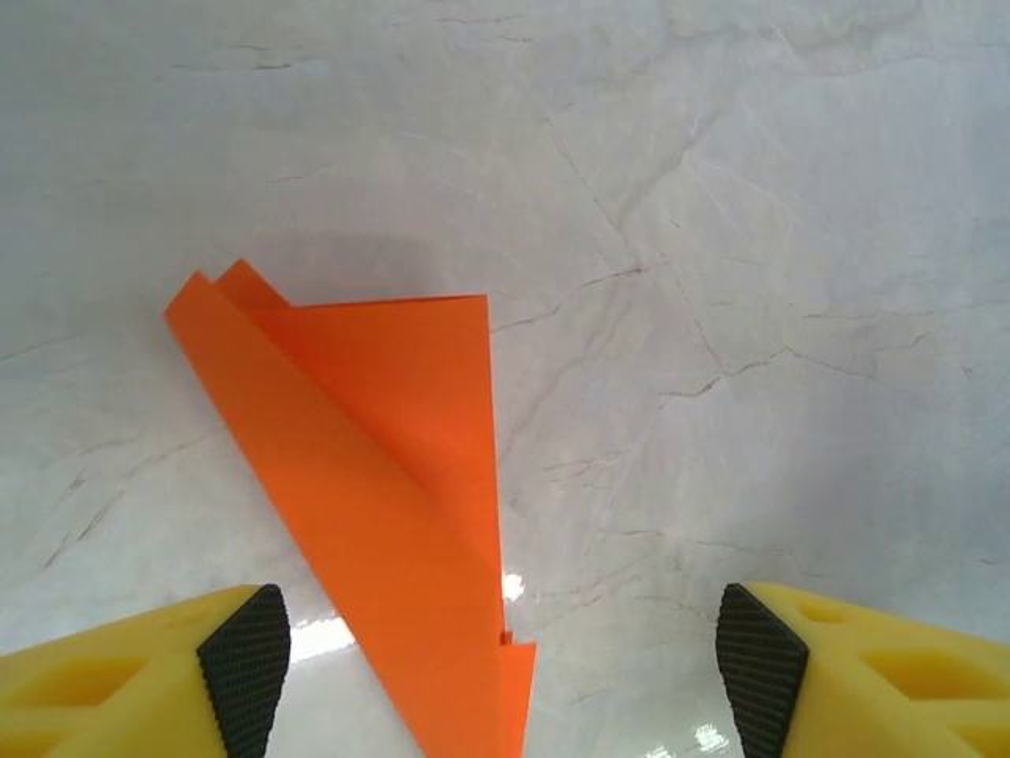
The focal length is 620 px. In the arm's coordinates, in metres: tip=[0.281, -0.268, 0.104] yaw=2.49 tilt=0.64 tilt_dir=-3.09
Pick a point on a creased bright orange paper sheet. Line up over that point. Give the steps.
Creased bright orange paper sheet: at (355, 406)
Where the gripper would land: (349, 504)
Offset right in the picture: about 0.002 m
Offset up in the picture: about 0.025 m
Picture right, in the arm's axes = (cos(yaw), sin(yaw)) = (cos(2.49), sin(2.49)) = (-0.795, 0.606)
Picture up, in the arm's axes = (-sin(yaw), cos(yaw)) = (-0.606, -0.795)
Move = offset right * picture right + offset up * picture up = 0.002 * (-0.795, 0.606) + 0.025 * (-0.606, -0.795) = (-0.017, -0.019) m
Target = tip + move = (0.281, -0.268) + (-0.017, -0.019) = (0.264, -0.287) m
Distance to move = sqrt((-0.017)^2 + (-0.019)^2) = 0.025 m
Lined up already (within 0.02 m)? 0.025 >= 0.02, so no
